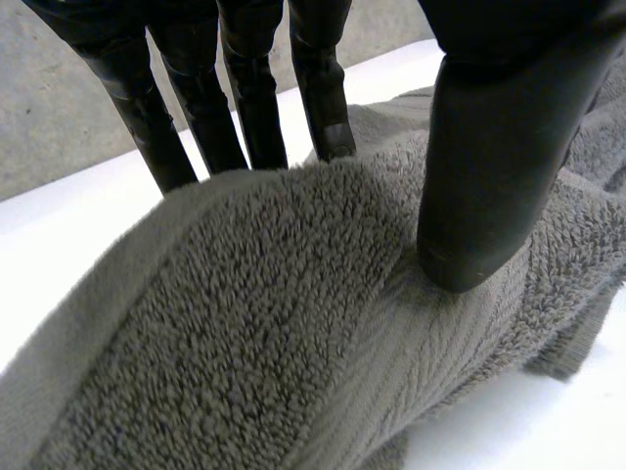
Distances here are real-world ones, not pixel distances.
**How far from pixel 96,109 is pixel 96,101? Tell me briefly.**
Around 12 millimeters, point to point.

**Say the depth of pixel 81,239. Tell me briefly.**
Roughly 408 millimeters.

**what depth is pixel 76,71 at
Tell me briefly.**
About 555 millimeters from the camera.

